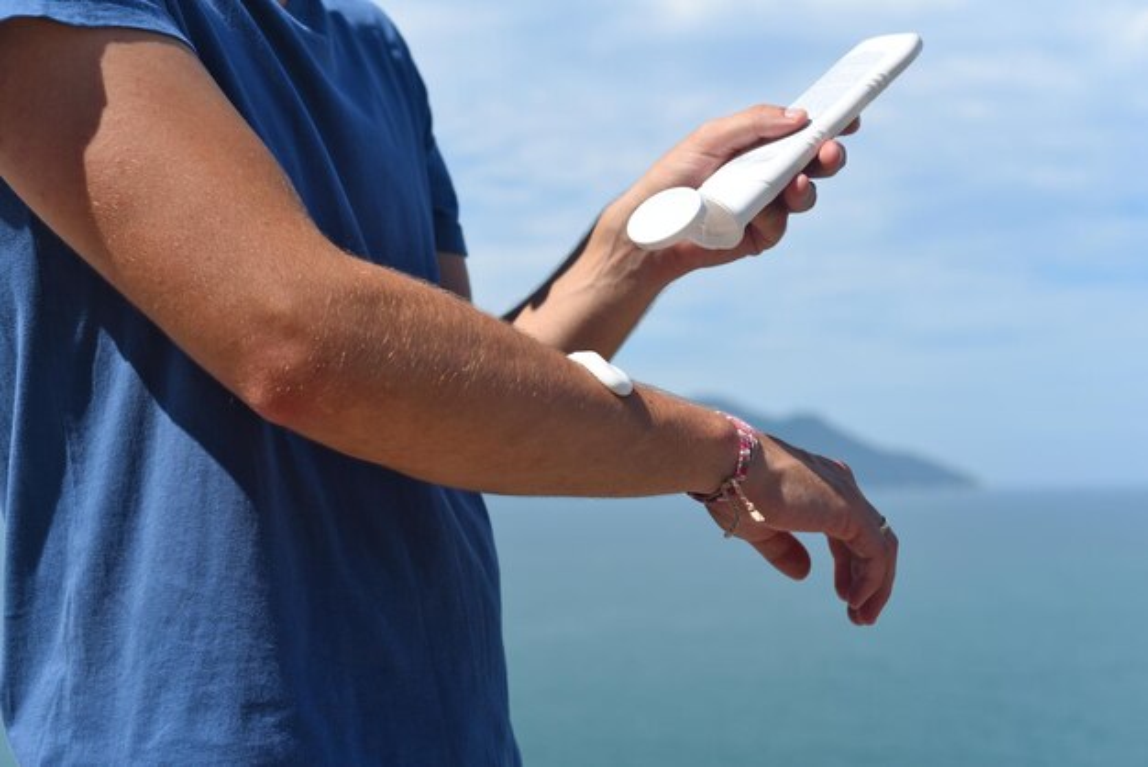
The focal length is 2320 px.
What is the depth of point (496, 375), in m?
1.167
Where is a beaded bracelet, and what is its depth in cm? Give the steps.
Position in the image: (736, 477)
Opposite edges: (728, 536), (743, 421)
Span in pixels = √((743 - 728)² + (536 - 421)²) = 116 px
Actual span ≈ 6.5 cm
Distance = focal length · actual span / span in pixels = 2320 · 6.5 / 116 = 130.0 cm
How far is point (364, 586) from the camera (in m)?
1.248
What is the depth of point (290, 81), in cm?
131.6
